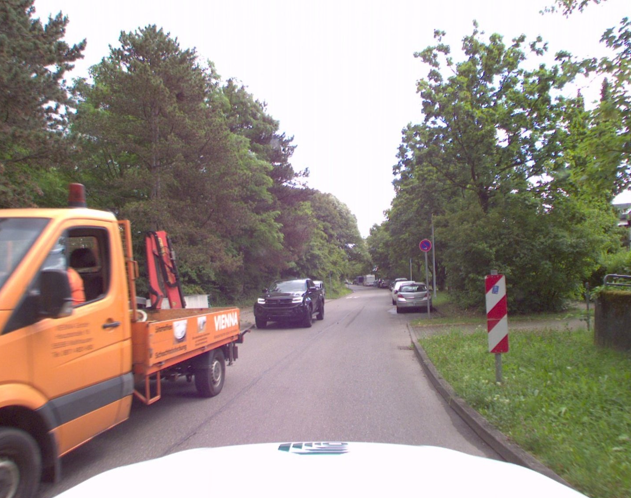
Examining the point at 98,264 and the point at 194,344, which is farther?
the point at 194,344

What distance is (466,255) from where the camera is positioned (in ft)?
50.0

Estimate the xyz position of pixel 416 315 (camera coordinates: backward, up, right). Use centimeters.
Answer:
(-1841, -286, 435)

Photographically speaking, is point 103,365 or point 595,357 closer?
point 103,365

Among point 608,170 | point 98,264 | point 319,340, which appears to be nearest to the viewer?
point 98,264

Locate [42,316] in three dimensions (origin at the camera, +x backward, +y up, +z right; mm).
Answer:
(-2970, -471, -1938)

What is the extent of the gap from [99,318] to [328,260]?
4672 cm

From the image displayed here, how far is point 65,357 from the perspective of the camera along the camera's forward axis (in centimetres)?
312

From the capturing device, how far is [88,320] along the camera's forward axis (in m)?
3.42

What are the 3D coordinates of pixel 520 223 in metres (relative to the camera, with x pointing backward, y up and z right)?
(-15.50, 0.85, 7.30)

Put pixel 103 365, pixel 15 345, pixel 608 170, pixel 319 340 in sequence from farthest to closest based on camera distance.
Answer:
pixel 319 340, pixel 608 170, pixel 103 365, pixel 15 345

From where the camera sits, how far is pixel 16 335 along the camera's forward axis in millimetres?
2739

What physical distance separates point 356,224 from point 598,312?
72370 millimetres

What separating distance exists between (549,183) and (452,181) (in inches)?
142

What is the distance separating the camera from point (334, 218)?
244 ft

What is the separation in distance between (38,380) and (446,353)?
20.2 feet

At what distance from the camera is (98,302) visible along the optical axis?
10.6 feet

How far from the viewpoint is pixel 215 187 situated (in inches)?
654

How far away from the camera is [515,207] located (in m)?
16.4

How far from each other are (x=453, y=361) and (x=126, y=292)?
456 cm

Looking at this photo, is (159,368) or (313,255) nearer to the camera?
(159,368)

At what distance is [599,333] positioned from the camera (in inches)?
292

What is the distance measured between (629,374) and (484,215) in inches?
428
